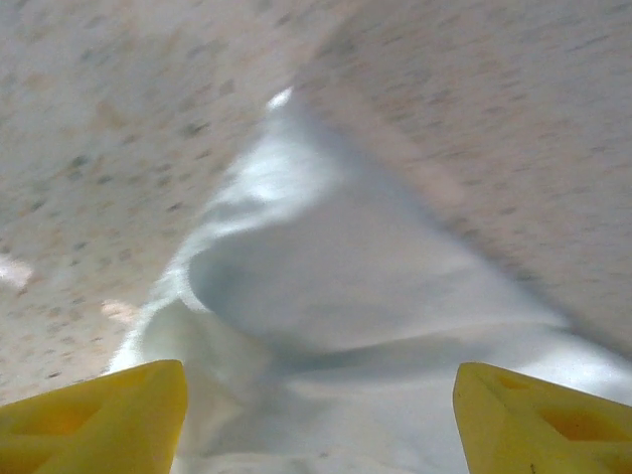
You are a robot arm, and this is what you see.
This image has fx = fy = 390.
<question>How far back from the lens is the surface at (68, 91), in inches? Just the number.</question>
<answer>3.8</answer>
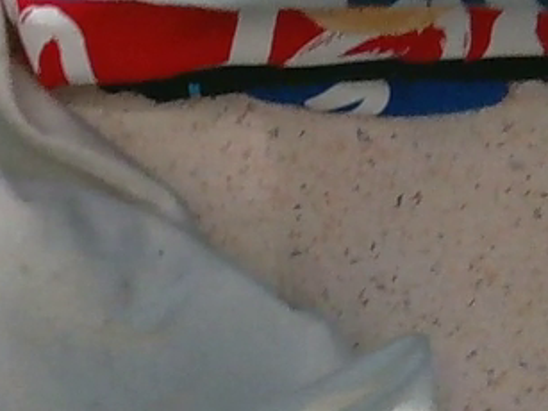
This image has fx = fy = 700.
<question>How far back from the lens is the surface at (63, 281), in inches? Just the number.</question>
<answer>8.5</answer>
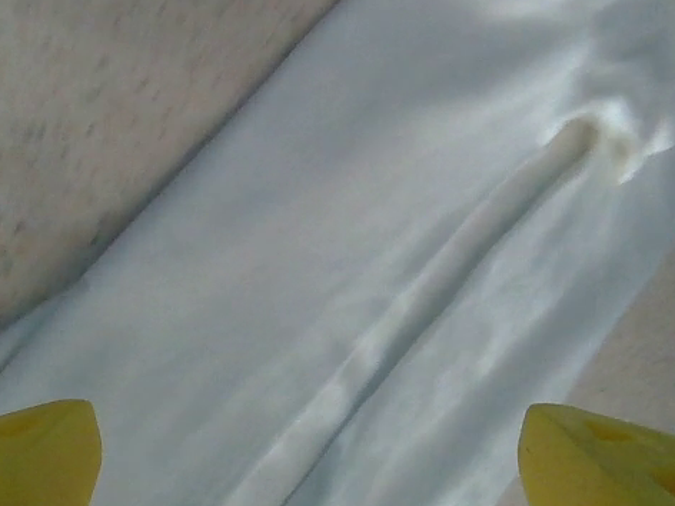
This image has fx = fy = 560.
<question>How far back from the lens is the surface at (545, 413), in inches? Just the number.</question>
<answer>3.5</answer>
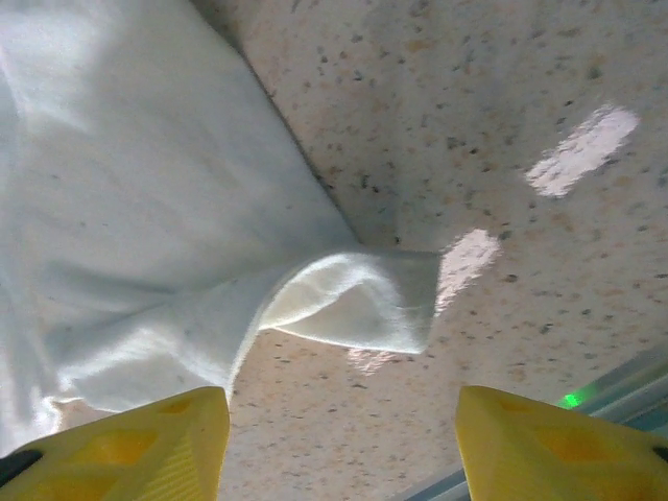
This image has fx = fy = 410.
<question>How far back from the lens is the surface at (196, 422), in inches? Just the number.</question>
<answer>3.0</answer>
